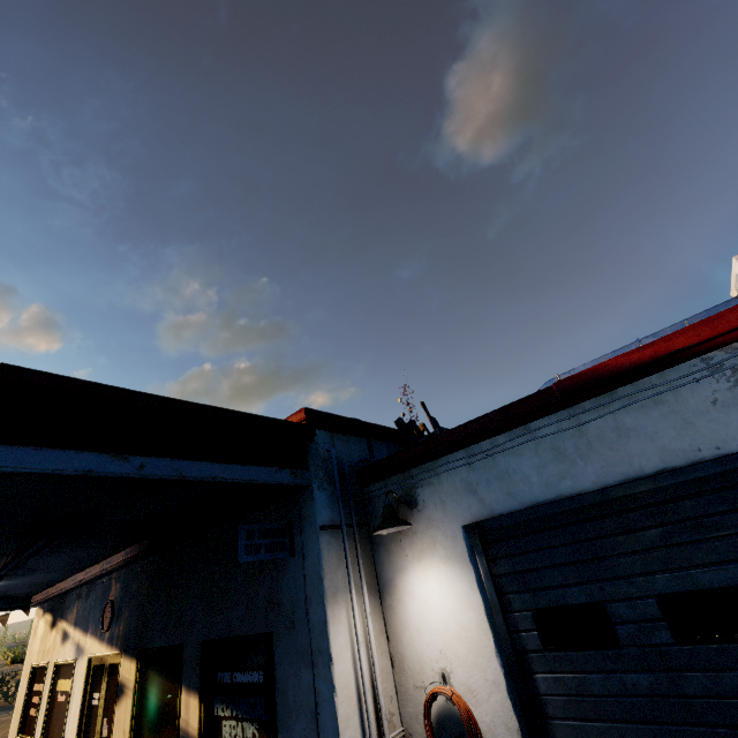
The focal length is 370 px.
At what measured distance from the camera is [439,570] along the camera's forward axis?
4.21m

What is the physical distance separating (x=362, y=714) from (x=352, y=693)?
0.73 ft

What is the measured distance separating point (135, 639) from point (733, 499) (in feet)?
29.5

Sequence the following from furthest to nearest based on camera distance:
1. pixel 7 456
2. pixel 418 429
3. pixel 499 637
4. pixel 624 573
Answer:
pixel 418 429, pixel 499 637, pixel 624 573, pixel 7 456

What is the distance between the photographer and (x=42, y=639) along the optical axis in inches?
411

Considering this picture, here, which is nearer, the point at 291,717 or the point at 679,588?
the point at 679,588

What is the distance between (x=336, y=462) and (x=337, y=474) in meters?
0.16

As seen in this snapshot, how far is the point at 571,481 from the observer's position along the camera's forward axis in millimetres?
3570

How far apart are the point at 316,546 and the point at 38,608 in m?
13.2

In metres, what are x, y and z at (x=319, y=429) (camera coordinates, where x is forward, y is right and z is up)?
(5.20, -0.69, -0.85)

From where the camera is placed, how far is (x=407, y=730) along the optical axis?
3.99 metres

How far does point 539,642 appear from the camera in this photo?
3549 mm

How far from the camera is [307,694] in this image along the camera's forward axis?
12.8 feet

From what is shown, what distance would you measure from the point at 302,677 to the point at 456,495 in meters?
2.56

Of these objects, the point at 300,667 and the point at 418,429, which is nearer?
the point at 300,667

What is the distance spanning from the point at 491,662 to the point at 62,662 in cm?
1092

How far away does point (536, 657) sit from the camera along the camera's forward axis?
353cm

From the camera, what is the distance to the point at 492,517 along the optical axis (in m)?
3.98

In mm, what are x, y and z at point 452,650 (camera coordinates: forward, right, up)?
(3893, 882, -2974)

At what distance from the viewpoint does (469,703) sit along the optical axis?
3656mm

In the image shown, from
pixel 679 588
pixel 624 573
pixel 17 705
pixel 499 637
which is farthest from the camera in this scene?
pixel 17 705

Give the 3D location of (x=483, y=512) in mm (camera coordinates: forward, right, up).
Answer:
(4051, 1260, -1576)

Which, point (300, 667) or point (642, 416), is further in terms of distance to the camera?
point (300, 667)
